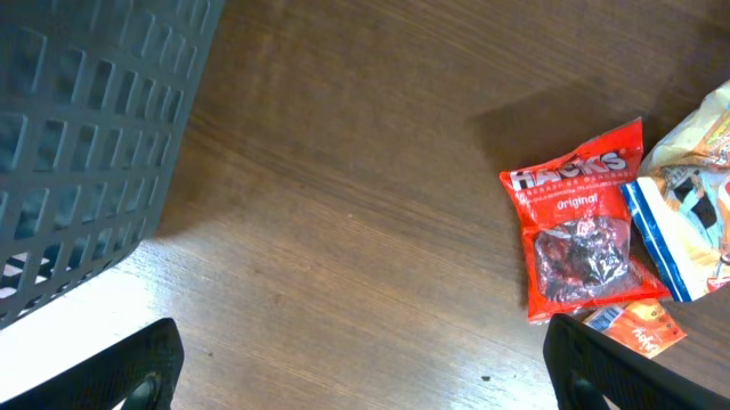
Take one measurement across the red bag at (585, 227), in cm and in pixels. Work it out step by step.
True size ≈ 13.2 cm
Opposite edges: (571, 153), (600, 305)
Size in pixels = √((600 − 571)² + (305 − 153)²) = 155 px
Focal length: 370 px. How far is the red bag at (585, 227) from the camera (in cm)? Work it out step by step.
Distance from the camera = focal length × true size ÷ size in pixels = 370 × 13.2 ÷ 155 = 31.5 cm
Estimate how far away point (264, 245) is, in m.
0.36
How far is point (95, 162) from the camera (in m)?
0.22
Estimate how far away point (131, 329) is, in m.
0.37
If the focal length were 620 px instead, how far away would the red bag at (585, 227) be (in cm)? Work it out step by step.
Distance from the camera = focal length × true size ÷ size in pixels = 620 × 13.2 ÷ 155 = 52.8 cm
